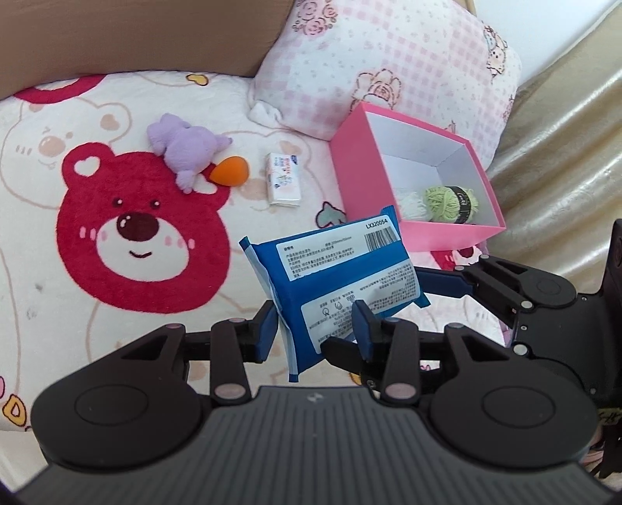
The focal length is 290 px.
Query: Distance of point (142, 23) from the lens?
A. 28 centimeters B. 15 centimeters
Result: A. 28 centimeters
Query: Check if point (479, 208) is closer to camera than point (384, 326).
A. No B. Yes
Result: A. No
Query: How far away from the viewer does point (133, 259) sit?
A. 29 centimeters B. 60 centimeters
Result: A. 29 centimeters
Query: How far away from the viewer does point (448, 110) sit?
A. 110 centimeters B. 53 centimeters C. 229 centimeters D. 479 centimeters
Result: B. 53 centimeters
Query: What's the z-distance of point (227, 77) from the camera?
A. 79 centimeters B. 44 centimeters C. 14 centimeters D. 25 centimeters
Result: B. 44 centimeters
